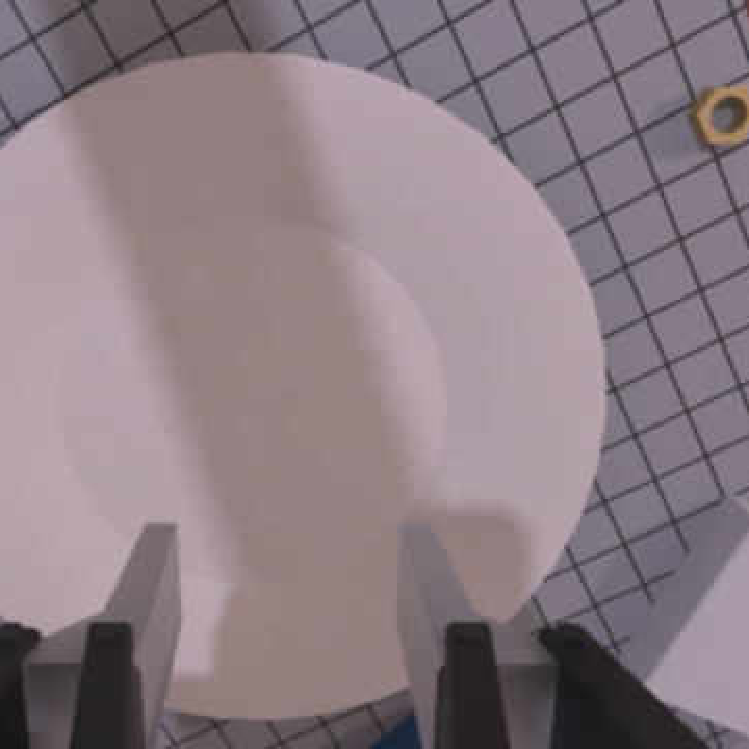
I need the approach-axis distance from the fingertips to the plate at x=252, y=369. Give it in centimeters. 12.4 cm
How far up or down in the gripper frame must the TCP shift to be aligned with the nut at x=739, y=119 (centimeters)? Up: 8.5 cm
Distance and direction, both horizontal and vertical, from the gripper's aim to the plate at x=252, y=369 (centimeters)? Left: 1.2 cm and up: 0.5 cm
